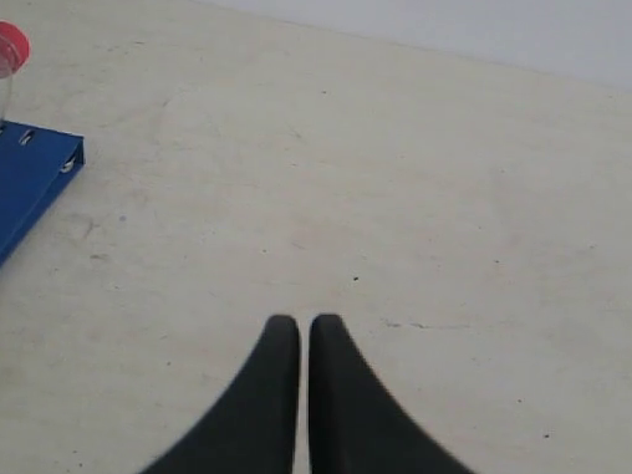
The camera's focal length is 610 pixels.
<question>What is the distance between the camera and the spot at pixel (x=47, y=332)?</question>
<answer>30.8 centimetres</answer>
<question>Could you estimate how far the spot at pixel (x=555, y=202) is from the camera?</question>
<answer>46.6 centimetres</answer>
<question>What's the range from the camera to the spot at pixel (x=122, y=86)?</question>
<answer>49.2 centimetres</answer>
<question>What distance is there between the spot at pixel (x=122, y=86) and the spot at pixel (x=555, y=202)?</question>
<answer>35.2 centimetres</answer>
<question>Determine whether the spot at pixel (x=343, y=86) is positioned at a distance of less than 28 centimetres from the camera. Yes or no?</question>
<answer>no</answer>
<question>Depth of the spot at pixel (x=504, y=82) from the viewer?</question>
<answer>61.2 centimetres</answer>
